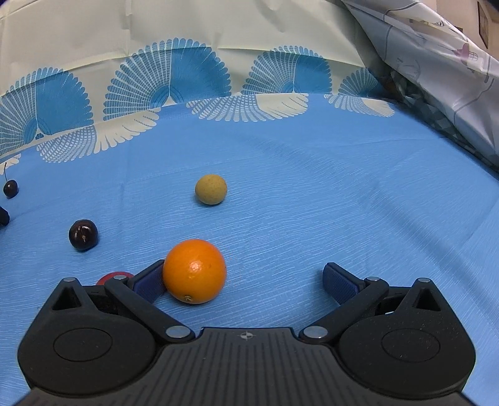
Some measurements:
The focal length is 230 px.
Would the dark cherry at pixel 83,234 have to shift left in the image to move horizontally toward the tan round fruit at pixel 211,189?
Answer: No
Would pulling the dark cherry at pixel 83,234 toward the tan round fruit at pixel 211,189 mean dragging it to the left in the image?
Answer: No
